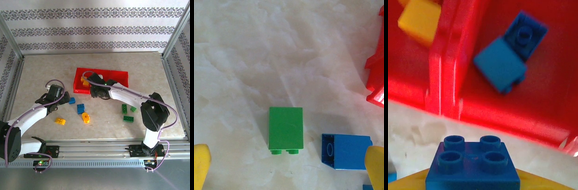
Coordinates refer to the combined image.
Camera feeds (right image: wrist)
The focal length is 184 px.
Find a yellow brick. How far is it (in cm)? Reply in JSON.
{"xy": [418, 20], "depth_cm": 17.0}
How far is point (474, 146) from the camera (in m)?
0.085
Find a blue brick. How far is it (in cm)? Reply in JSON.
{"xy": [472, 174], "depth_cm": 6.2}
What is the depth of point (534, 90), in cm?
18.6
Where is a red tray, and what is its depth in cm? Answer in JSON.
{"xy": [444, 92], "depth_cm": 14.0}
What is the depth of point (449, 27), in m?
0.121
